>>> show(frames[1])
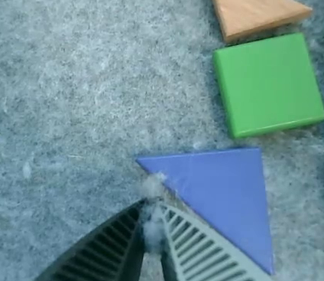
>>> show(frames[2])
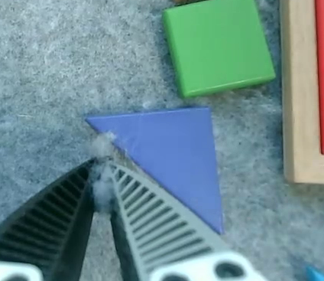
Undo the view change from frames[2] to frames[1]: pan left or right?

Right.

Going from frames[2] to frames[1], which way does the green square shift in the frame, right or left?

Right.

